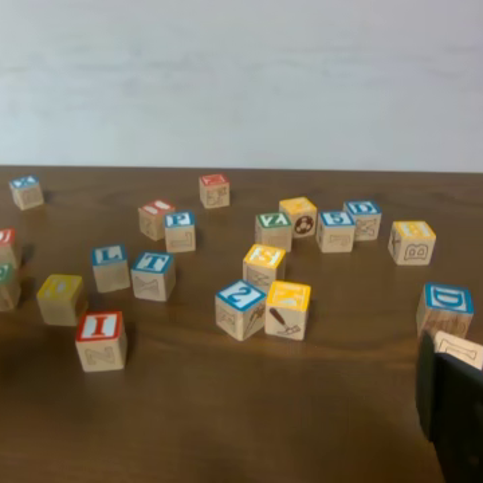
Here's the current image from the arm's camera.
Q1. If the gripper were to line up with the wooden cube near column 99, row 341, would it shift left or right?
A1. Left.

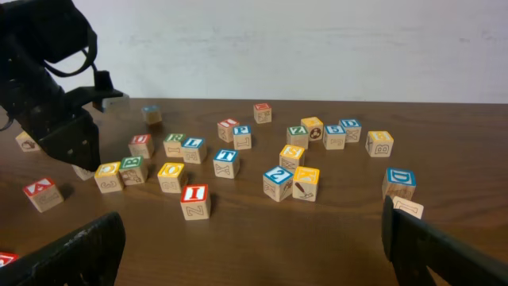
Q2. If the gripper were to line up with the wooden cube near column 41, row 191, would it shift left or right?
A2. Left.

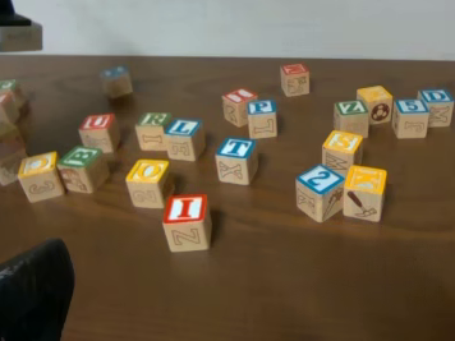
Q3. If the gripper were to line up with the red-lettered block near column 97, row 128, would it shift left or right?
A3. Left.

